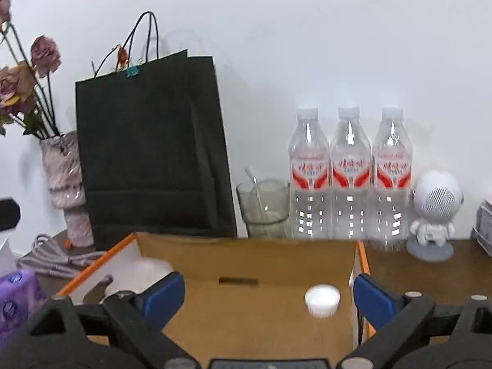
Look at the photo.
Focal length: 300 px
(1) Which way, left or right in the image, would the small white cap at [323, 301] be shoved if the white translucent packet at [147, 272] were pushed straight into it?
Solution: right
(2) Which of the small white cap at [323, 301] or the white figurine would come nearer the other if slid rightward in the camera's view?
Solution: the small white cap
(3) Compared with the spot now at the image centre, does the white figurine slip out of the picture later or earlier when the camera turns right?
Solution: later
